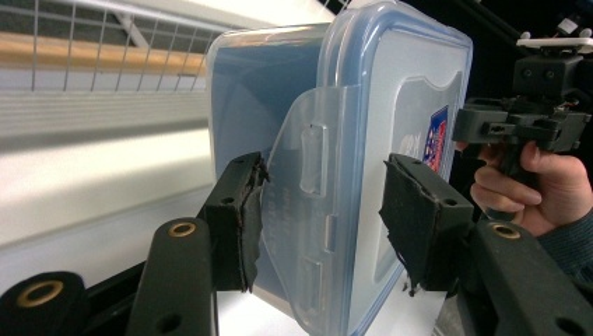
What margin of depth does the point at column 443, row 82 have over the point at column 453, row 262? I need it in inches. Reply in plain English.
Answer: The point at column 443, row 82 is farther from the camera than the point at column 453, row 262 by 5 inches.
Does the point at column 153, row 102 fall at a range of less than 30 inches from the camera?
Answer: Yes.
Which is the closer of the two, the container at column 390, row 105 or the point at column 565, row 57? Reply in plain English.
Answer: In the depth comparison of the container at column 390, row 105 and the point at column 565, row 57, the closer one is the container at column 390, row 105.
